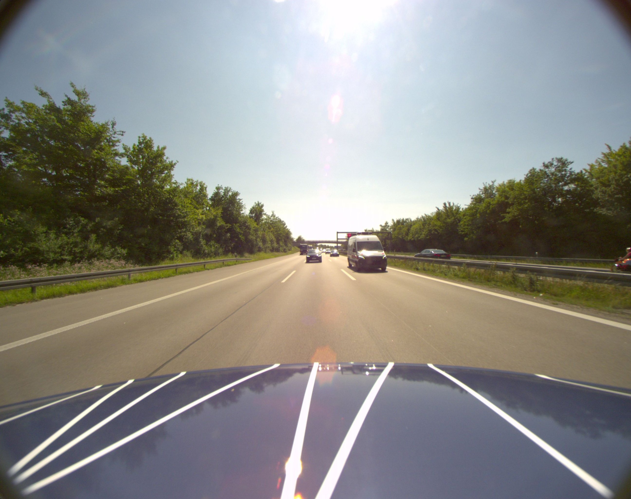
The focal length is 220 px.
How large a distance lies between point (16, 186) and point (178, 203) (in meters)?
9.42

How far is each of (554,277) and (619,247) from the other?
27736 mm

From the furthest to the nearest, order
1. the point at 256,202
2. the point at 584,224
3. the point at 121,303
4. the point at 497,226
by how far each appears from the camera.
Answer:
the point at 256,202
the point at 497,226
the point at 584,224
the point at 121,303

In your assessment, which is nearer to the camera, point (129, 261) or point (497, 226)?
point (129, 261)

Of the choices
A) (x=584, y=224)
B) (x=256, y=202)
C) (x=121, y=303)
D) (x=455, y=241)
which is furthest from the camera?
(x=256, y=202)

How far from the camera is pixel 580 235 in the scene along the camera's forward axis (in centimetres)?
2464

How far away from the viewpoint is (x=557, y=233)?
1066 inches

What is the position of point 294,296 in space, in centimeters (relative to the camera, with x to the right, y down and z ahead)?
(-80, 161, 803)

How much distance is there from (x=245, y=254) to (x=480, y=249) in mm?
43404

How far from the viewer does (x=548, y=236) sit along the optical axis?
28.9 meters

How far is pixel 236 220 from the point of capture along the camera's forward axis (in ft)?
131

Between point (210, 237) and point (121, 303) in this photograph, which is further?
point (210, 237)

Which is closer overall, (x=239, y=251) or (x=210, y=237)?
(x=210, y=237)

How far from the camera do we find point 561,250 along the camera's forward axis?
2547 centimetres

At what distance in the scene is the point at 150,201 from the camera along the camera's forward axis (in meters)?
19.4

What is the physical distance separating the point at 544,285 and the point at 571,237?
1106 inches

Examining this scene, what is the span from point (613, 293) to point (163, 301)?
13.0m

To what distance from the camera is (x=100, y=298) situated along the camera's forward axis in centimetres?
878

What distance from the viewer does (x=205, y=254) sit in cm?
2769

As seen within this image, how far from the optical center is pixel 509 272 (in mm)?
8581

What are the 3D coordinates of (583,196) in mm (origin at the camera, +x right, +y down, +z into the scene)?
(29920, -6228, 24817)

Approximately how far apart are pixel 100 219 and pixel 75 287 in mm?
8815

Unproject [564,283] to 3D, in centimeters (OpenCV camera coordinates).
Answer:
(743, 95, 664)
